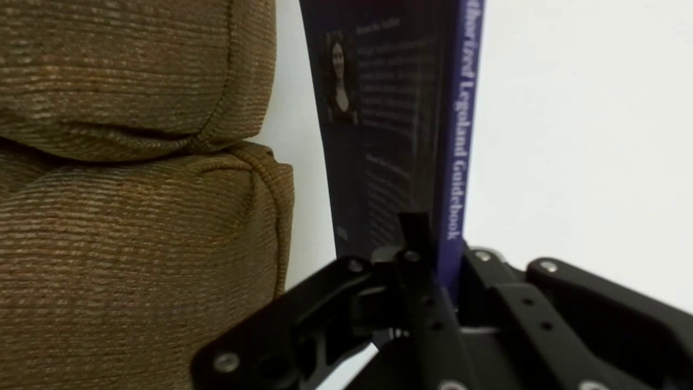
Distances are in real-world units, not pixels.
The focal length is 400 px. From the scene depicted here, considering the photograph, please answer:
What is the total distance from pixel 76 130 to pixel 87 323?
0.09 m

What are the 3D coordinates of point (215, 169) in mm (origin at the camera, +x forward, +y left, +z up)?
(241, 81, 16)

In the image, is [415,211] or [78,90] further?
[78,90]

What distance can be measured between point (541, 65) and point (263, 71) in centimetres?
27.0

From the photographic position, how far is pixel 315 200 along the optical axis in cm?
41.0

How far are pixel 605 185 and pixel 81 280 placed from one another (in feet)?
1.47

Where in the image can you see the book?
(387, 136)

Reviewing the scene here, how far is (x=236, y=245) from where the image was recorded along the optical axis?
0.765ft

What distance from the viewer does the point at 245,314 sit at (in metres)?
0.26

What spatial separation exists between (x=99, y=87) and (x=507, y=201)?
1.250ft

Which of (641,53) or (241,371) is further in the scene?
(641,53)

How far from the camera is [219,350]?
86mm

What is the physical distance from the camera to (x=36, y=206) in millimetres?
187

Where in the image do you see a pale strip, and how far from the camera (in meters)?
(297, 103), 0.391 meters

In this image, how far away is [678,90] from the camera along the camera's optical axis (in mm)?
366

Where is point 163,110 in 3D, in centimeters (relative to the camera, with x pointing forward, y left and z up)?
(19.4, 9.1, 4.2)

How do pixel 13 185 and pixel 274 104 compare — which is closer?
pixel 13 185

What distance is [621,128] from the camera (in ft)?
1.27

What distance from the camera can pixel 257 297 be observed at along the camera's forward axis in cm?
26.9
